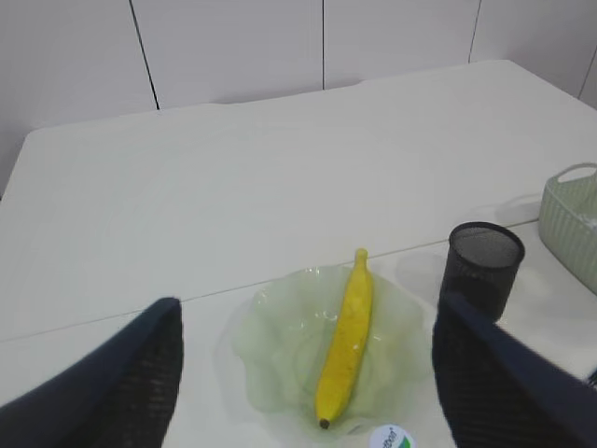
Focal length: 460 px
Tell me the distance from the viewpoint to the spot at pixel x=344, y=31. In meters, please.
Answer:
roughly 1.071 m
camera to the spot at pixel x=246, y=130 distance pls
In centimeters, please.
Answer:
roughly 99.7 cm
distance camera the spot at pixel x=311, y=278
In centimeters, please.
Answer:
roughly 58.9 cm
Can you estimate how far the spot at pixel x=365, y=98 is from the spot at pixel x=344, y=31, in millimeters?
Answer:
roughly 160 mm
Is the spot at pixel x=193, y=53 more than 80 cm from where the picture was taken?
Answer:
yes
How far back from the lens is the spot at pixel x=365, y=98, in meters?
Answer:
roughly 1.095 m
